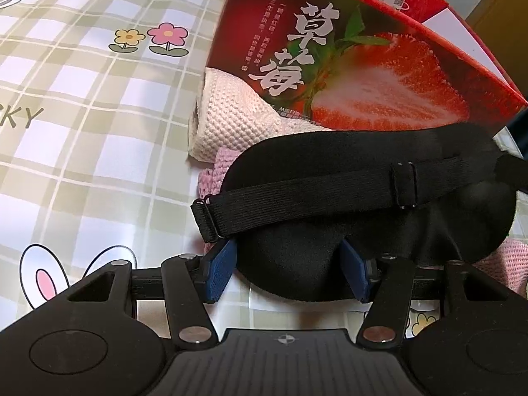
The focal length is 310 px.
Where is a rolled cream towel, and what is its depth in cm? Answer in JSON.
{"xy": [226, 124], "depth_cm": 19.2}
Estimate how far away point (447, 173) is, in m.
0.15
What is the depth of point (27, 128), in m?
0.16
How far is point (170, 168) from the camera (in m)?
0.20
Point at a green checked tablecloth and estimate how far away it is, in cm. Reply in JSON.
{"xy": [84, 74], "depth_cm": 20.9}
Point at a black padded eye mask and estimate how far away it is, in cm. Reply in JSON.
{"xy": [376, 220], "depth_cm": 15.0}
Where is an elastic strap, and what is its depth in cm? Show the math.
Pixel: (314, 193)
Edges: (344, 172), (351, 212)
Size in pixels = √((351 − 344)² + (212 − 172)²) = 41 px
Physical size ≈ 1.9 cm
Depth = focal length × physical size ÷ size in pixels = 310 × 1.9 ÷ 41 = 14.4 cm
